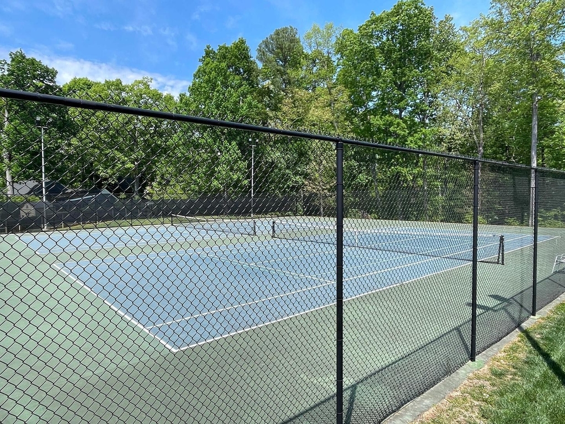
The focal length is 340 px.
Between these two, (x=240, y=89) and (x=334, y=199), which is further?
(x=240, y=89)

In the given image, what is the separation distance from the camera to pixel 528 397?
2.97m

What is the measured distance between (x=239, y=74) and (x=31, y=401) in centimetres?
3269

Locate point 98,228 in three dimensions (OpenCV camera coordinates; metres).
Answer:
(-1.62, 0.14, 2.97)

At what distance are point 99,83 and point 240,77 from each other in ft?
53.8

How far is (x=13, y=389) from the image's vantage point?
345 centimetres

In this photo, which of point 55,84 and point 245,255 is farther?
point 245,255

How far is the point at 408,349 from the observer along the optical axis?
14.0 ft

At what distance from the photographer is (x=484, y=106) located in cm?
2402

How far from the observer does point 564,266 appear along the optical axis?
301 inches

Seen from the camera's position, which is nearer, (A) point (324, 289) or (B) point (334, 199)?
(B) point (334, 199)

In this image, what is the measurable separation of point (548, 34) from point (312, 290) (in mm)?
20307

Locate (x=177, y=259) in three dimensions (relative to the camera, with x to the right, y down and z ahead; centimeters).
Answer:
(-354, 159, 1140)

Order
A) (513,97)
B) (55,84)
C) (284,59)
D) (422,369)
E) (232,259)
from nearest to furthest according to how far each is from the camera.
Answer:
(55,84) → (422,369) → (232,259) → (513,97) → (284,59)

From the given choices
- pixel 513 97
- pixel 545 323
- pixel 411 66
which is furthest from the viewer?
pixel 411 66

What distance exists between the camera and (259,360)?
416cm

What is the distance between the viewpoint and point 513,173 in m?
5.81

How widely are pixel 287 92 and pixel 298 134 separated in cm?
3152

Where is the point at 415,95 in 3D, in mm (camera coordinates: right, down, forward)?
(9537, -8347, 24344)

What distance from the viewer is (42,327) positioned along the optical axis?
5305mm

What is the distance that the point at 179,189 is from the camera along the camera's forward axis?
9.86 feet

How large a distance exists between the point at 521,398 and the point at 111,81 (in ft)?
135

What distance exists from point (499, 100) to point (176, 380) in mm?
24586
